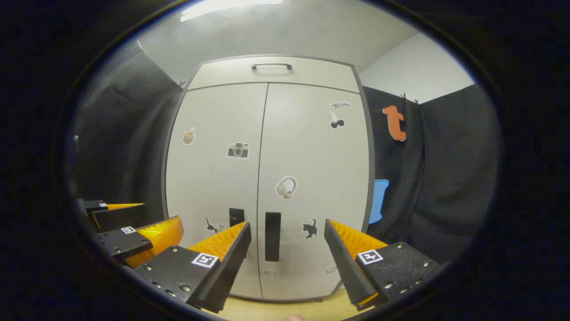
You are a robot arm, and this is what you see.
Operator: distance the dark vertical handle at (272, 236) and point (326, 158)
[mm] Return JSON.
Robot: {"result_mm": 184}
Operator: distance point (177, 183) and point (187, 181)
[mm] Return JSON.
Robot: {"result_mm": 33}
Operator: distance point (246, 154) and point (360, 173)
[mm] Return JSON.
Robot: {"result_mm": 210}
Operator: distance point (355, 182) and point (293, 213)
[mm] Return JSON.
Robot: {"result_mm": 127}
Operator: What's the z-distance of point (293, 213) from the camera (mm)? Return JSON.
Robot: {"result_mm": 232}
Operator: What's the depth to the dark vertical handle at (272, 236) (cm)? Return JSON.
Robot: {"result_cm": 23}
